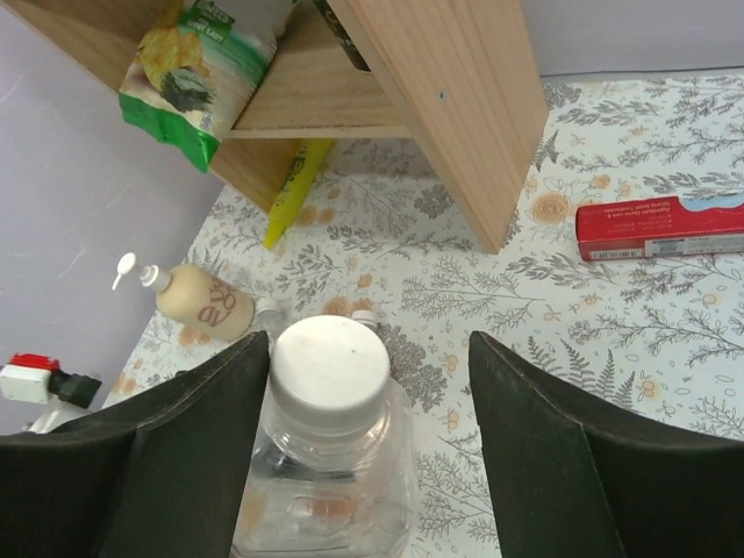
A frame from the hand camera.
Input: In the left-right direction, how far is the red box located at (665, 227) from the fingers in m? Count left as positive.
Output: -0.254
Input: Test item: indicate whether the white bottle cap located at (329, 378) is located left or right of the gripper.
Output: left
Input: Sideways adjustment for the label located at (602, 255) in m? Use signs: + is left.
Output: -0.224
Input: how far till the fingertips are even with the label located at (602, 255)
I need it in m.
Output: 0.225
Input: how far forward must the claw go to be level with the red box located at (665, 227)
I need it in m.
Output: 0.209
